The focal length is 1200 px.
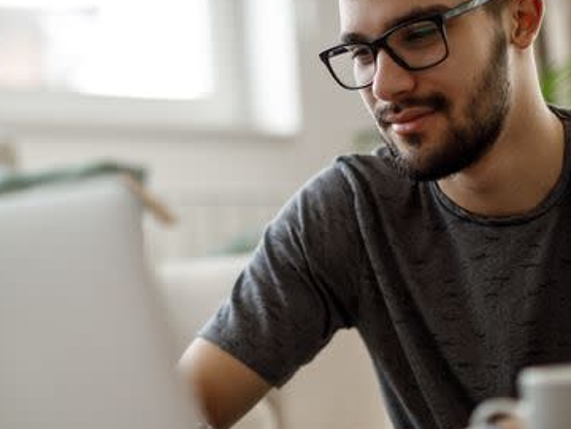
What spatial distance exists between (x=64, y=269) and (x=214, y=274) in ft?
4.89

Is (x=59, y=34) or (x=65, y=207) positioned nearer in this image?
(x=65, y=207)

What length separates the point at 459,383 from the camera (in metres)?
1.35

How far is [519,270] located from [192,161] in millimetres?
2070

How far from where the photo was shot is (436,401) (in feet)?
4.45

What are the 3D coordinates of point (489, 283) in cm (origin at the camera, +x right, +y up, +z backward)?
(23, -8, -133)

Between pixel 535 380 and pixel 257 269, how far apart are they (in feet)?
2.55

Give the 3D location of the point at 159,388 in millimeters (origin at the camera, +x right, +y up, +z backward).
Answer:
(-67, -93, -638)

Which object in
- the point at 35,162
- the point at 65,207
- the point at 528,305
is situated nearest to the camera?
the point at 65,207

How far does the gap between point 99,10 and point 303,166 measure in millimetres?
739

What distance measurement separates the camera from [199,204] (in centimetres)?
320

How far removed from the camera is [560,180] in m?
1.33

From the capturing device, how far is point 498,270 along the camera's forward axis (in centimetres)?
133

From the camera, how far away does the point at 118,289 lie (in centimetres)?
63

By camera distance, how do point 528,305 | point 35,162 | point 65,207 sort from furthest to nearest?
point 35,162
point 528,305
point 65,207

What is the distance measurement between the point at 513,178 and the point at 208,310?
2.83 ft

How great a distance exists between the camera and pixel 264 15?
358 centimetres

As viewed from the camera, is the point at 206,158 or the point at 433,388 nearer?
the point at 433,388

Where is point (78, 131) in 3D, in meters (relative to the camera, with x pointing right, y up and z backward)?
(-0.54, 0.22, -3.15)

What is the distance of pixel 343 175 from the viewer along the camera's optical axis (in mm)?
1450

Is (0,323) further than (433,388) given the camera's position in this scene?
No

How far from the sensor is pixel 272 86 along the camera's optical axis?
11.7ft

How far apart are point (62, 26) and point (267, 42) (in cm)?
61
